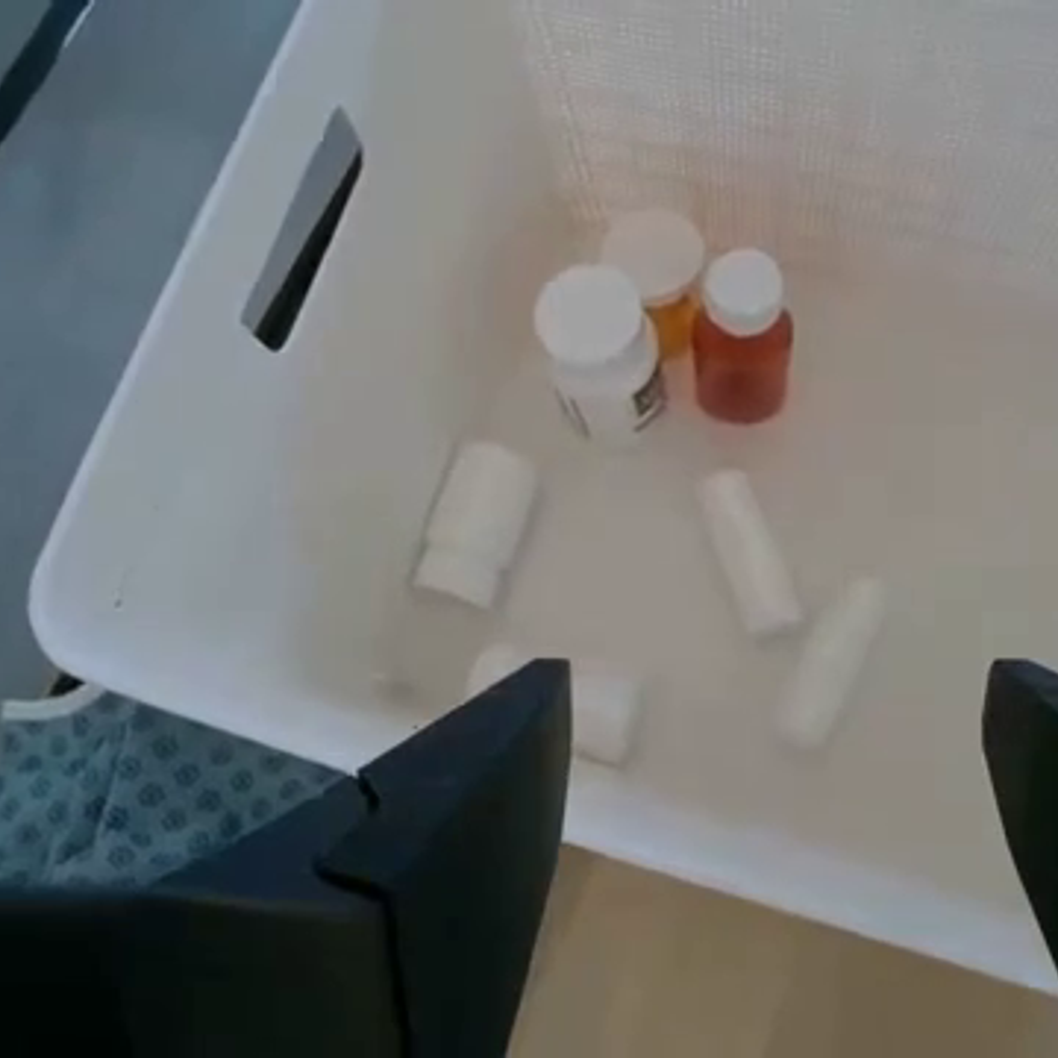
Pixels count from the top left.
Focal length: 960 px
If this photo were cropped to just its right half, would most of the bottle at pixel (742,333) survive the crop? Yes
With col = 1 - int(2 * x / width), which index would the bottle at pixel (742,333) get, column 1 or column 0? Column 0
